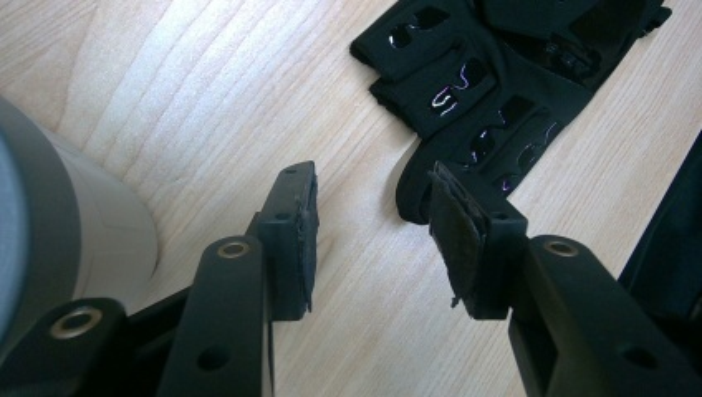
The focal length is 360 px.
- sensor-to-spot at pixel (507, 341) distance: 16 cm.
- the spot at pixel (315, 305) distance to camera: 15 cm.
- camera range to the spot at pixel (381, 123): 16 cm.
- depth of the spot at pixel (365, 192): 16 cm.
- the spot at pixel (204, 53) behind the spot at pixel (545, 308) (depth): 9 cm.
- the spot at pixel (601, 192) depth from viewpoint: 18 cm.
